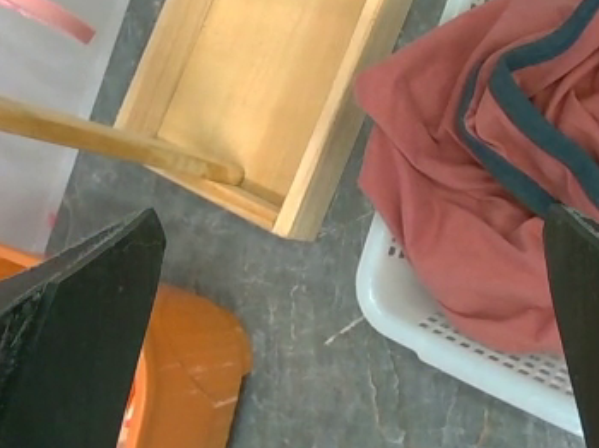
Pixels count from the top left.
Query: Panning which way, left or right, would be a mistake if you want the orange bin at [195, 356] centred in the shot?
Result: right
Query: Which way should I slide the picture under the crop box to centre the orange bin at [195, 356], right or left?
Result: right
